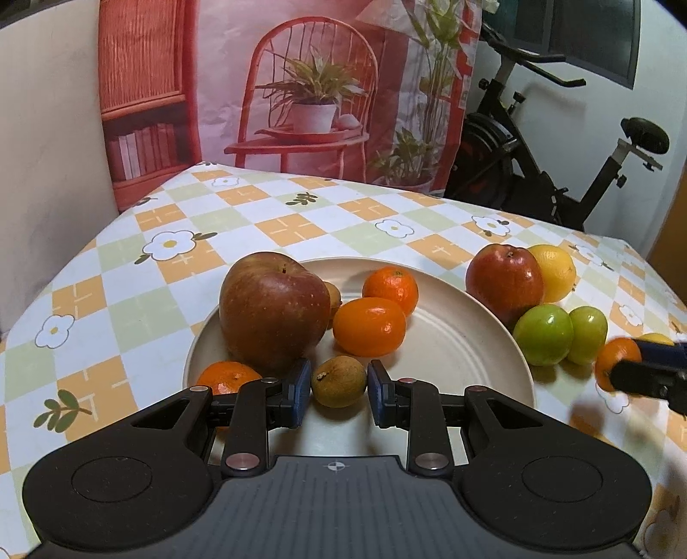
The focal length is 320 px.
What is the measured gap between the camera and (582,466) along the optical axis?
0.153 feet

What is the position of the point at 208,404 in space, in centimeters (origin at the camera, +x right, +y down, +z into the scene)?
(-4.0, 3.5, 9.1)

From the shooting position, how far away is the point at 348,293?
0.775 ft

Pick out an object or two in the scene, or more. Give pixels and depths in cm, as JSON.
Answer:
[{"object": "oval orange fruit", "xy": [369, 327], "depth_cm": 18.2}, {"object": "large red-brown apple", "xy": [273, 312], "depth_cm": 15.1}, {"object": "mandarin", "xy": [391, 290], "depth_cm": 20.8}, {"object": "small brown fruit", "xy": [338, 382], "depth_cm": 14.6}, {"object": "beige plate", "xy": [468, 344], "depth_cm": 20.9}, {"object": "red apple", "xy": [505, 284], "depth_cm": 21.8}]

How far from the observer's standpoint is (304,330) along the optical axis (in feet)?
0.525

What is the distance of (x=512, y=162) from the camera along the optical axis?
1.140 metres

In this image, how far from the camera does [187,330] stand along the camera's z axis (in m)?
0.205

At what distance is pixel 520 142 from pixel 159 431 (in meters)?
1.423

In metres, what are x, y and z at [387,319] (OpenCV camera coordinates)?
(0.029, 0.017, 0.185)

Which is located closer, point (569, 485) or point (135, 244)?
point (569, 485)

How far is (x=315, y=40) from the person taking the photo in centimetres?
62.6

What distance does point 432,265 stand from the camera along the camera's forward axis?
300 mm

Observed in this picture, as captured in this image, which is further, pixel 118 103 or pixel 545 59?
pixel 545 59

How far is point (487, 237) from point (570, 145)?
125.5 cm

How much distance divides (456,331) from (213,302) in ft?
0.589

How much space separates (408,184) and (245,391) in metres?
1.180

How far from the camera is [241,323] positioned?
0.151 m
